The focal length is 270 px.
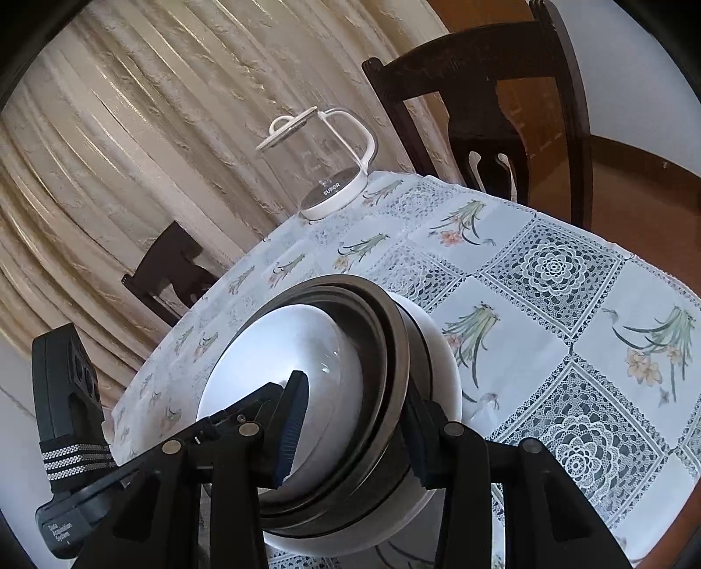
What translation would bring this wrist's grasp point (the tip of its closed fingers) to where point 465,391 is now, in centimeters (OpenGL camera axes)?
(7.1, -1.7, -2.6)

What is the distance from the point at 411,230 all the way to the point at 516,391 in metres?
0.216

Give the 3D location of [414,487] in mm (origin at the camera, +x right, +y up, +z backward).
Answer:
(28, -81, -100)

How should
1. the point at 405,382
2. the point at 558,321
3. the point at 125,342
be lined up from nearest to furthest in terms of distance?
the point at 405,382 → the point at 558,321 → the point at 125,342

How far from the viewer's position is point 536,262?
7.05 inches

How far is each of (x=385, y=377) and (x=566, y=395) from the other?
115 millimetres

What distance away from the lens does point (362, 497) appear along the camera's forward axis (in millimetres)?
92

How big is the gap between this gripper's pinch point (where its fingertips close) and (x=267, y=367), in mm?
62

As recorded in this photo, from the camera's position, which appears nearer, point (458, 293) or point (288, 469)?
point (288, 469)

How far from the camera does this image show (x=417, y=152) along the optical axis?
0.490m

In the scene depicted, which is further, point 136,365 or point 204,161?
point 136,365

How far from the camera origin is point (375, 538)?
90 mm

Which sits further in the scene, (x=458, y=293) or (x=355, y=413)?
(x=458, y=293)

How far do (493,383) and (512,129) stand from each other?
0.387 meters

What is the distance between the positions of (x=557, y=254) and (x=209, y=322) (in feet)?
1.799

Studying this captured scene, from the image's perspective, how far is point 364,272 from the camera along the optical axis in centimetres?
29.5

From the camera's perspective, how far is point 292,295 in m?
0.173

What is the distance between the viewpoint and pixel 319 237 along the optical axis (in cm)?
42.1

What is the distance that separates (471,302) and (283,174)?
43.6 centimetres

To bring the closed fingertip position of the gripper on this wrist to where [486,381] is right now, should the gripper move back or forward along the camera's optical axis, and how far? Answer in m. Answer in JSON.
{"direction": "forward", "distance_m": 0.022}

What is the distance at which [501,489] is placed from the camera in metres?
0.105

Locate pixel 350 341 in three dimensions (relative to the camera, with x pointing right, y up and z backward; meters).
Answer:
(-0.001, -0.016, -0.128)

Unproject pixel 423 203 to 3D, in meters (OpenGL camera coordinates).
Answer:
(0.092, 0.135, -0.323)

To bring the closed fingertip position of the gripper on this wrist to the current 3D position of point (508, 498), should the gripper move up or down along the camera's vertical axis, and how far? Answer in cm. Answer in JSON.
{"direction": "down", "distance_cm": 2.0}

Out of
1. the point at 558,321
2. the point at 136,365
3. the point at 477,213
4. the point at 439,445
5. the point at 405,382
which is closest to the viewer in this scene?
the point at 439,445

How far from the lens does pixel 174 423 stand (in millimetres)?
330

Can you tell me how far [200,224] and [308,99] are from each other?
51.8 cm
